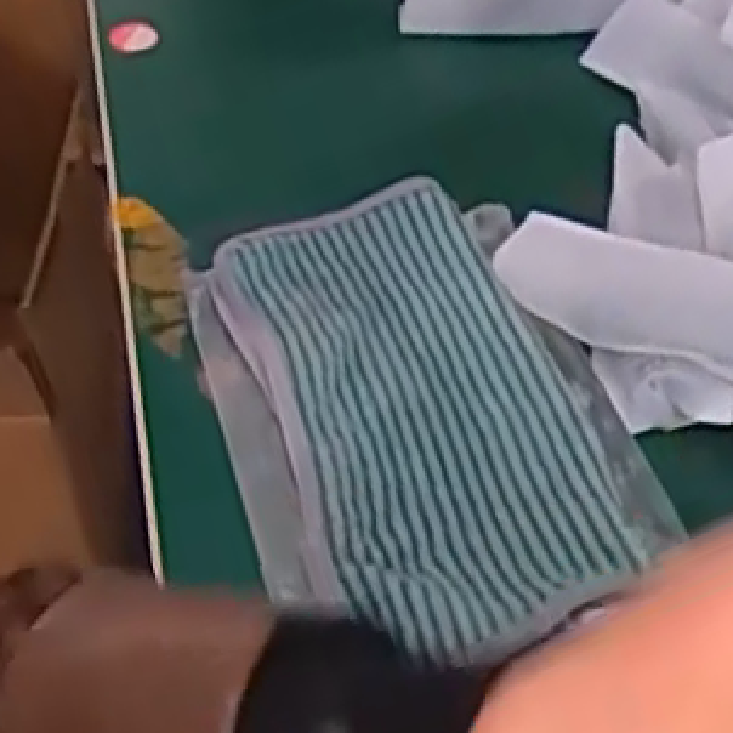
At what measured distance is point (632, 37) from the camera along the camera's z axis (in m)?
0.639

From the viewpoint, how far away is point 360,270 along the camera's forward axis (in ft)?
1.901

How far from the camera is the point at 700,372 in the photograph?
51.8 cm

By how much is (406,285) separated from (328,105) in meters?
0.230

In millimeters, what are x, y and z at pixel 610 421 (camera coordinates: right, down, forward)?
(94, 21, 528)

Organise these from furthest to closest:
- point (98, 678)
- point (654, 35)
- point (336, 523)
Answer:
point (654, 35)
point (336, 523)
point (98, 678)

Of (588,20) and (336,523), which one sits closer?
(336,523)

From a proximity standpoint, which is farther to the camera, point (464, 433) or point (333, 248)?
point (333, 248)

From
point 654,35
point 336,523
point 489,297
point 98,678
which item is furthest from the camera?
point 654,35

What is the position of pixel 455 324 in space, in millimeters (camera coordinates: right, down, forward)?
(36, -17, 559)

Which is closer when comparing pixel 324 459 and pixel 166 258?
pixel 324 459

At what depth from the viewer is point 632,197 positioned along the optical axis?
1.919 ft

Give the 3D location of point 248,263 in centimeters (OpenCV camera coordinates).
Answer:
(-4.9, -4.3, 57.3)

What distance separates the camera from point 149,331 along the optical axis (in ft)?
1.847

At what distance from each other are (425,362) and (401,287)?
41mm

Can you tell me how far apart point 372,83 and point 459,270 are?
205 mm

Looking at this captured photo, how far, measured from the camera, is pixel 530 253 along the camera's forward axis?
1.773ft

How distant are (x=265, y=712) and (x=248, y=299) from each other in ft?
0.940

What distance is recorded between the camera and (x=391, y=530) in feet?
1.638

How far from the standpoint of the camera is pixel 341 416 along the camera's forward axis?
1.732 feet

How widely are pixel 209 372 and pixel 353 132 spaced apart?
11.28 inches

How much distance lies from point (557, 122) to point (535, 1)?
0.084m

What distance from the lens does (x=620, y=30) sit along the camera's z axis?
0.647 metres
